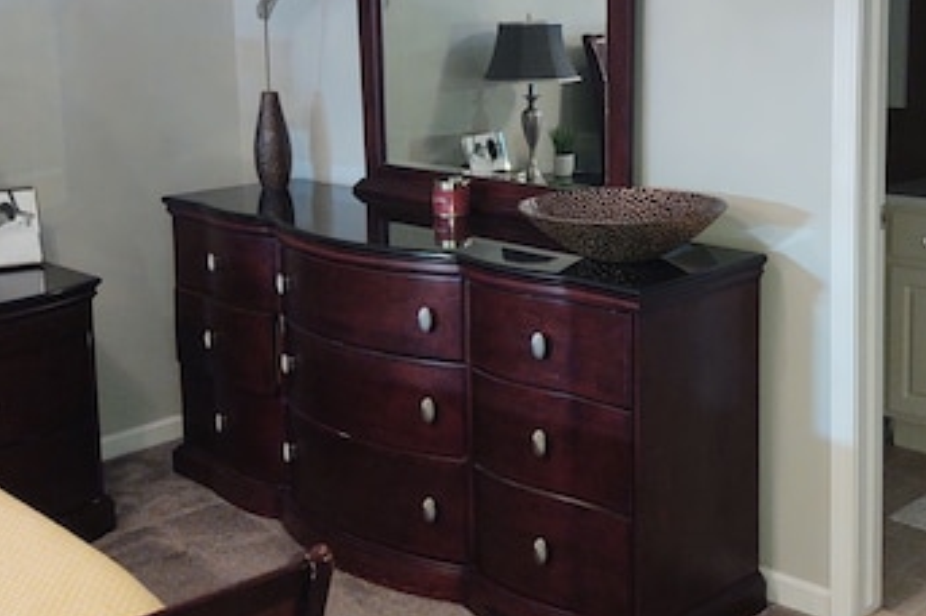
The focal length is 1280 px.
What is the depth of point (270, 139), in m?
3.783
